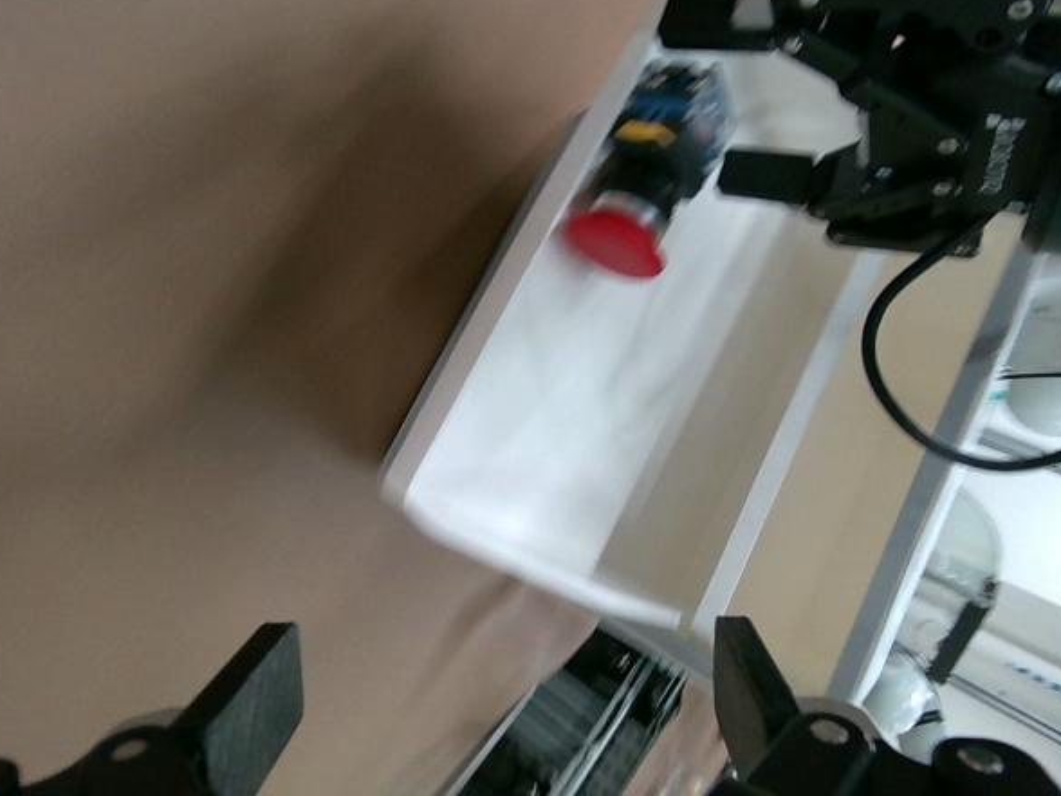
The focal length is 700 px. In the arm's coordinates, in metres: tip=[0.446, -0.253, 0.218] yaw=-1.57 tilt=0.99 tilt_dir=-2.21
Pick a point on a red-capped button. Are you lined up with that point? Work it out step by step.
Red-capped button: pixel (608, 237)
Where the gripper would land if it went straight down: (100, 331)
Error right in the picture ~ 0.128 m
Error up in the picture ~ 0.037 m
Picture right, in the arm's axes = (cos(yaw), sin(yaw)) = (cos(-1.57), sin(-1.57)) = (0.001, -1.000)
Picture up, in the arm's axes = (-sin(yaw), cos(yaw)) = (1.000, 0.001)
Move = error right * picture right + error up * picture up = 0.128 * (0.001, -1.000) + 0.037 * (1.000, 0.001) = (0.037, -0.128) m
Target = tip + move = (0.446, -0.253) + (0.037, -0.128) = (0.483, -0.381) m
Distance to move = sqrt(0.037**2 + (-0.128)**2) = 0.133 m
Lined up (within 0.02 m)? 0.133 >= 0.02, so no
